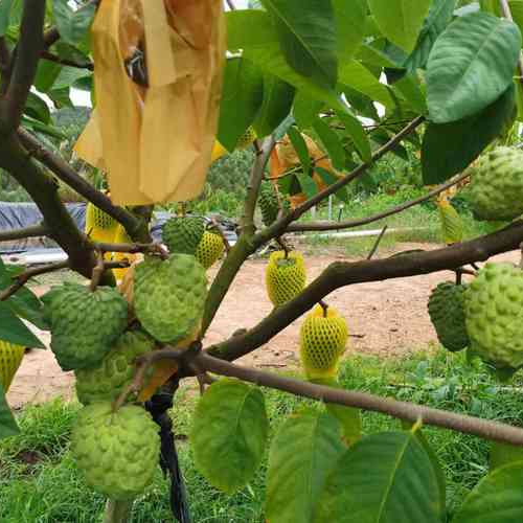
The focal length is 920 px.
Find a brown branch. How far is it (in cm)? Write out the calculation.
Pixel: (372, 218)
Opposite edges: (287, 230), (469, 174)
Size in pixels = √((469 − 287)² + (230 − 174)²) = 190 px
True size ≈ 26.3 cm
Distance = focal length × true size ÷ size in pixels = 920 × 26.3 ÷ 190 = 127.3 cm
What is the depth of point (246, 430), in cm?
86.4
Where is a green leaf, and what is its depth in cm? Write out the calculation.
Pixel: (229, 433)
Opposite edges: (225, 492), (233, 380)
Size in pixels = √((233 − 225)² + (492 − 380)²) = 112 px
True size ≈ 10.5 cm
Distance = focal length × true size ÷ size in pixels = 920 × 10.5 ÷ 112 = 86.2 cm
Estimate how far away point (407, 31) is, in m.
0.74
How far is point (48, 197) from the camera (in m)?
0.83
